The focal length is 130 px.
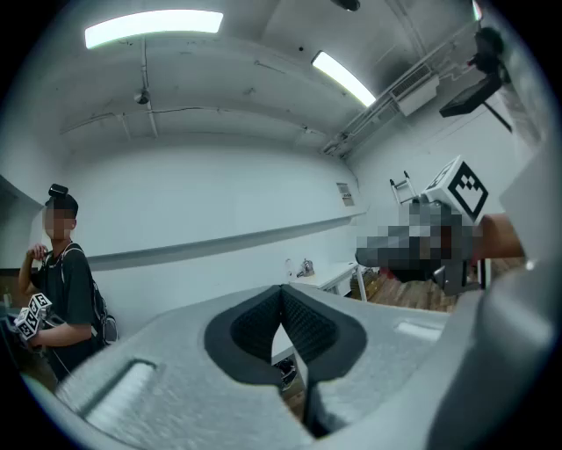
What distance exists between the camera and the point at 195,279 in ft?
3.974

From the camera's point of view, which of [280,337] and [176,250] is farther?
[280,337]

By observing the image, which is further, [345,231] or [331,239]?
[345,231]

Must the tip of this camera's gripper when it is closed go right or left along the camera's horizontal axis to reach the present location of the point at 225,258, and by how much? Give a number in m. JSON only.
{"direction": "left", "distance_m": 0.639}

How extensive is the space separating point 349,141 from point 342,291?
306.7 cm

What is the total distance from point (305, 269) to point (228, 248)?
101.3 cm

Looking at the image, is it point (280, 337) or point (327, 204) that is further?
point (327, 204)

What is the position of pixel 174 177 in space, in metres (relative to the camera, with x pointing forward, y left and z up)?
(1.223, 1.213, 0.540)

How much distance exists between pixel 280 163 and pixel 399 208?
8.303 ft

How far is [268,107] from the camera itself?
5.048 feet

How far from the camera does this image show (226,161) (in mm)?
1564

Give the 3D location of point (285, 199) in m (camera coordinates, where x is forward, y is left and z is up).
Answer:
(1.822, -0.066, 0.354)

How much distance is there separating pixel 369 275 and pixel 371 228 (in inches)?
47.14

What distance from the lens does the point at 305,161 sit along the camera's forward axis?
225.3 cm

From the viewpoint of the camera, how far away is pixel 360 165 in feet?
9.051

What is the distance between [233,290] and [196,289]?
0.401 metres

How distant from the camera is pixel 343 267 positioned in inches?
60.59

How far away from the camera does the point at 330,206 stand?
2216 mm

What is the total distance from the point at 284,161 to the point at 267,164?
0.351 metres

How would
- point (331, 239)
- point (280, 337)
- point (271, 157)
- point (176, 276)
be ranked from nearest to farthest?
point (176, 276), point (280, 337), point (271, 157), point (331, 239)

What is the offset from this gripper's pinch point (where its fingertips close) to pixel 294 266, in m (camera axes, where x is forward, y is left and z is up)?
(1.648, -0.177, -0.525)

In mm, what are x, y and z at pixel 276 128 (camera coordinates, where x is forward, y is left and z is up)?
(1834, 77, 1518)

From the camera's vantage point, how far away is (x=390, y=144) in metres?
2.054

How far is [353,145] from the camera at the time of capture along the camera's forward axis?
2625 mm

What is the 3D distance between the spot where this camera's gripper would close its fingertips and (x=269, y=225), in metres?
1.499

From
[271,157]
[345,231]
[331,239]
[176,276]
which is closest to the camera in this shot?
[176,276]

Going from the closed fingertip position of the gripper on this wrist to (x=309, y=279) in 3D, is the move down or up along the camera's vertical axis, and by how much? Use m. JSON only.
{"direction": "down", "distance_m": 0.599}
